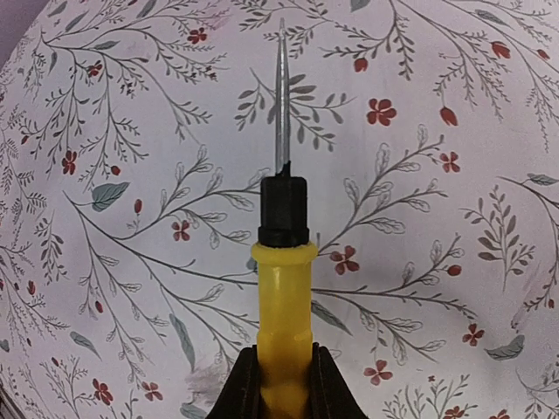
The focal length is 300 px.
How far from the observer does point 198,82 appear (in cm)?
16.5

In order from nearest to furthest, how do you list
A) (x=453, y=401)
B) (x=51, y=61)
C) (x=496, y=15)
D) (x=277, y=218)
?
(x=277, y=218) < (x=453, y=401) < (x=496, y=15) < (x=51, y=61)

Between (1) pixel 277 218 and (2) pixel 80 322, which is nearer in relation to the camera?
(1) pixel 277 218

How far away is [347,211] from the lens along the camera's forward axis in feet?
0.469

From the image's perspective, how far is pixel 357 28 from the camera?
154 mm

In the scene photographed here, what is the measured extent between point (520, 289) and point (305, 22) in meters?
0.201

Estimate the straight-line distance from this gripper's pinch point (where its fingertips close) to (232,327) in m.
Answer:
0.058

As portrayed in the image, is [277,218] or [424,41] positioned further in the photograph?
[424,41]

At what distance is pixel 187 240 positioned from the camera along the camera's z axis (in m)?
0.153

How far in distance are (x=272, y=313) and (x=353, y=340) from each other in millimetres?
76

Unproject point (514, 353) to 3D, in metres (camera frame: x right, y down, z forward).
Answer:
(0.131, 0.082, 0.118)

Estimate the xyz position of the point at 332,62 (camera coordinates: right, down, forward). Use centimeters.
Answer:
(2.9, -8.2, 15.3)

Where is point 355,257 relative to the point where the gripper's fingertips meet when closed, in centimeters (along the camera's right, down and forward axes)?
(3.4, -2.8, 4.6)

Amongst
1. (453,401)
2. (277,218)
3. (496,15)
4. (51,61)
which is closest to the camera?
(277,218)

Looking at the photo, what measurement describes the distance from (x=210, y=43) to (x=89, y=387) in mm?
249

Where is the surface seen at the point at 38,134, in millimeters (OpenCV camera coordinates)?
(-202, -61, 186)

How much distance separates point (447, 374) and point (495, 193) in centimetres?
10.0

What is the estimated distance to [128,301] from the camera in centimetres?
15.5

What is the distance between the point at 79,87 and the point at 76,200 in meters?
0.092

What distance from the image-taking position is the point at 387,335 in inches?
5.21

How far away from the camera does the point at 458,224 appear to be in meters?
0.133

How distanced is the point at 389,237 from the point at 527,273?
0.087 m

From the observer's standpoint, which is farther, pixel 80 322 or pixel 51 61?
pixel 51 61

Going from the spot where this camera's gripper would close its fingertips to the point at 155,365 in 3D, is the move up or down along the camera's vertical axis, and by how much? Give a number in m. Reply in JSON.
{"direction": "down", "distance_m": 0.040}

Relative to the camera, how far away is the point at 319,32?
157 mm

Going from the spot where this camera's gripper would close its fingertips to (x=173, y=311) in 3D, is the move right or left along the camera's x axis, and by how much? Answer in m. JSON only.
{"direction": "left", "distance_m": 0.061}

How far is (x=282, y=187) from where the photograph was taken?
80 millimetres
